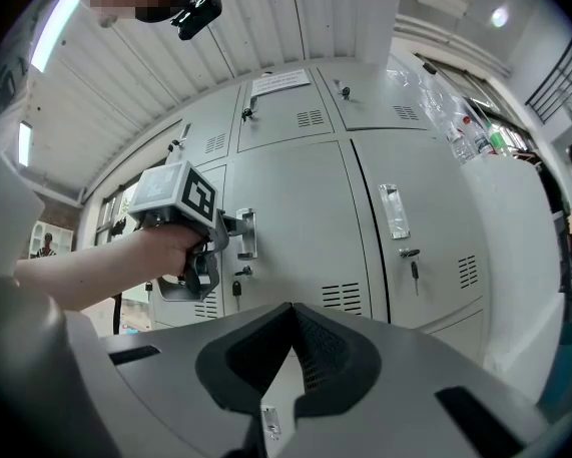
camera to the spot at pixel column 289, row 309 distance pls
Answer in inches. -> 4 in
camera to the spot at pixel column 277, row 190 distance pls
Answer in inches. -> 12 in
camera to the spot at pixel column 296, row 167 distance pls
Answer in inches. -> 13 in
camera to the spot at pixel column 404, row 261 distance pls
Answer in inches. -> 9 in
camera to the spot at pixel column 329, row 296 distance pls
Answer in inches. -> 10 in
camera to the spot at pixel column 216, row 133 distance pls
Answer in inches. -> 16 in
